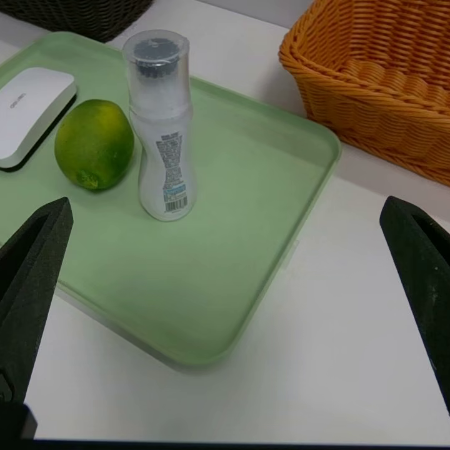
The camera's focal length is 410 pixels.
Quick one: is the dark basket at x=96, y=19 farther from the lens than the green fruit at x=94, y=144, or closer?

farther

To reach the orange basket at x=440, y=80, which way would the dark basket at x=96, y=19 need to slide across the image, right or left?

right

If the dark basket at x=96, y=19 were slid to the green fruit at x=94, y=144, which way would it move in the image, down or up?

down

